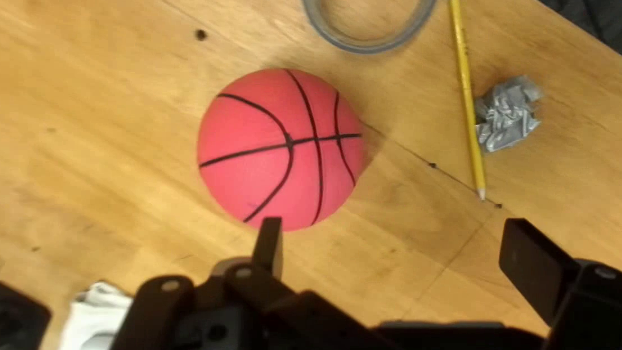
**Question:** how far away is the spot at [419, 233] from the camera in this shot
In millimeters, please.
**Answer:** Depth: 375 millimeters.

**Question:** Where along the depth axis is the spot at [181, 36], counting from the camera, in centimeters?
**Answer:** Roughly 34.6 centimeters.

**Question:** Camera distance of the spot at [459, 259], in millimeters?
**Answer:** Its depth is about 377 millimeters.

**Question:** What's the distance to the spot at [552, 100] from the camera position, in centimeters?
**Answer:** Estimated at 31.9 centimeters.

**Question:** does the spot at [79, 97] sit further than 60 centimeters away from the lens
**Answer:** Nope

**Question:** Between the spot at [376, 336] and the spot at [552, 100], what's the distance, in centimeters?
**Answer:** Around 30.6 centimeters, point to point.

